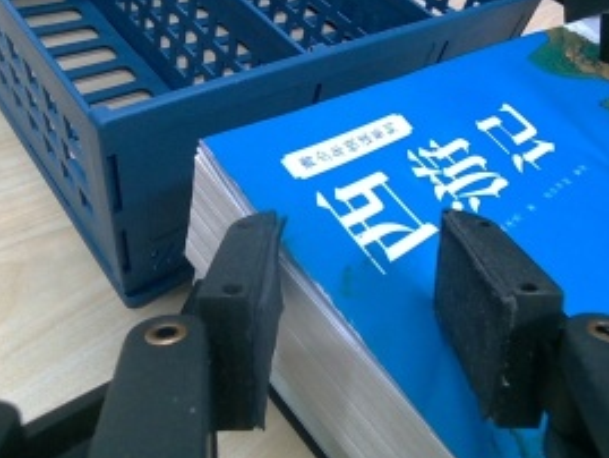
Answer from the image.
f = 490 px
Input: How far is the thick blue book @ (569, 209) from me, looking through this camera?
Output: 14.0 cm
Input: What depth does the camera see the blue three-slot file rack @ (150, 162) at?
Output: 15.6 cm
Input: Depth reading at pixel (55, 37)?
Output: 30.1 cm
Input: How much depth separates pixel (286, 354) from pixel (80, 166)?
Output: 7.3 cm
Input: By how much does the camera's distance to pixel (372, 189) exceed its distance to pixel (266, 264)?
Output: 3.5 cm
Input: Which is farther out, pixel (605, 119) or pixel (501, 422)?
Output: pixel (605, 119)
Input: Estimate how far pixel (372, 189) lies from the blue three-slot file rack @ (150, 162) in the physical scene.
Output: 7.7 cm
